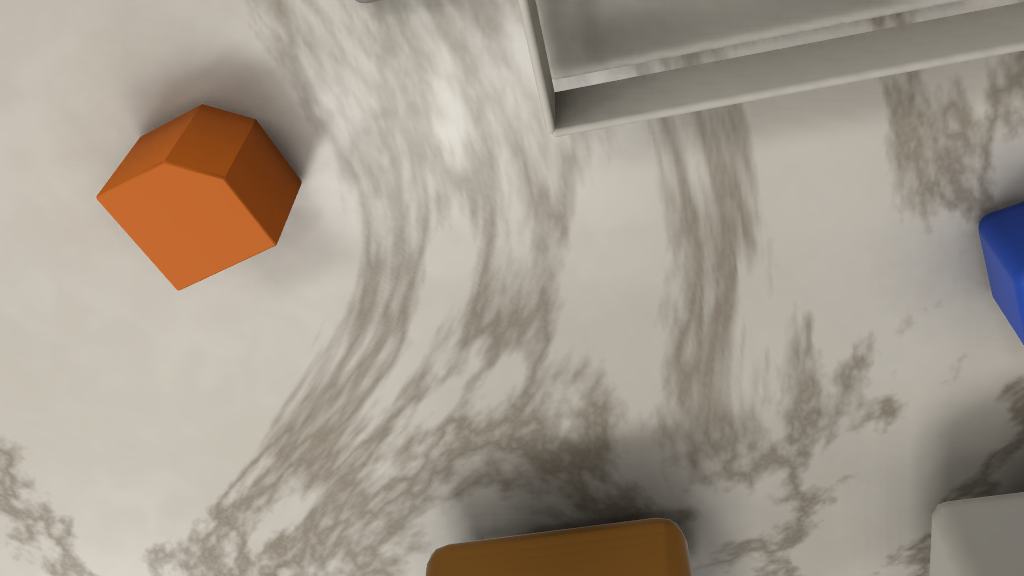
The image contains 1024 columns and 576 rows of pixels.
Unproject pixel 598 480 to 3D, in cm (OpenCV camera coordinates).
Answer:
(4.1, 9.2, 46.4)

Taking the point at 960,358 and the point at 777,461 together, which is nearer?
the point at 960,358

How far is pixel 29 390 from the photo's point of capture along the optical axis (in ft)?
1.440

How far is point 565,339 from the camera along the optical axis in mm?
414

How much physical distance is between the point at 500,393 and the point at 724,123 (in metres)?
0.157

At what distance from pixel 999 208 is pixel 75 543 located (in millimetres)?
460

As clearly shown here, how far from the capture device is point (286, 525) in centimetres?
48.8

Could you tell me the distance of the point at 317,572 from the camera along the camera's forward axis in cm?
50.9

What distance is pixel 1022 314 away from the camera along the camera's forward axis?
35.0 centimetres

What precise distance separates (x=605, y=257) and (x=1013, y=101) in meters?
0.157

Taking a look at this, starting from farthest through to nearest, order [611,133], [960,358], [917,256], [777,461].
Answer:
1. [777,461]
2. [960,358]
3. [917,256]
4. [611,133]

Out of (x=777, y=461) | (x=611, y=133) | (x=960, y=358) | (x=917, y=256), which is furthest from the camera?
(x=777, y=461)

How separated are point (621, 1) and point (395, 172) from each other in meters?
0.106

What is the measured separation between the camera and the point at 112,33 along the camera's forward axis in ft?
1.115

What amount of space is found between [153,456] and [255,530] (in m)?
0.066

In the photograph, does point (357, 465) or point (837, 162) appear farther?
point (357, 465)

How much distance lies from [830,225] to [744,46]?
0.277 ft

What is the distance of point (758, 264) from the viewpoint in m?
0.390

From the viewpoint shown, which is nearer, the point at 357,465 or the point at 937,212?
the point at 937,212

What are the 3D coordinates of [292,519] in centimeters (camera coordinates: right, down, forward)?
(-11.0, 11.6, 48.5)

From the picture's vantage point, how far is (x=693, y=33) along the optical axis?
33.1 centimetres

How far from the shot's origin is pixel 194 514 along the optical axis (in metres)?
0.485

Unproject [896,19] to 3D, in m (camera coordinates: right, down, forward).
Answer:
(0.131, -0.091, 0.330)
